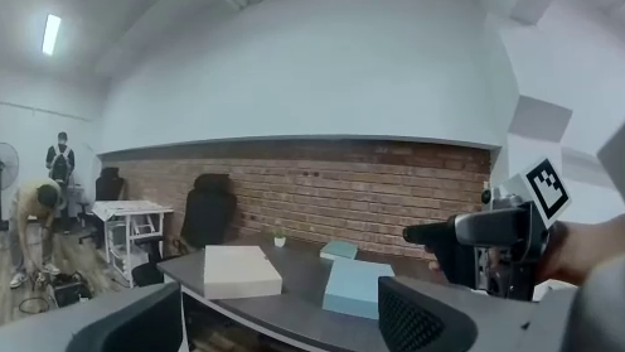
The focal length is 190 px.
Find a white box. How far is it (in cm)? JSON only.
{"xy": [241, 270], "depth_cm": 60.5}
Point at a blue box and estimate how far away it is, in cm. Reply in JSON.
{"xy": [357, 285], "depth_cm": 55.7}
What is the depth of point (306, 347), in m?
0.402
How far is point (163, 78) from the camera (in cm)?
186.7
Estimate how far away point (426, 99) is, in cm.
85.1
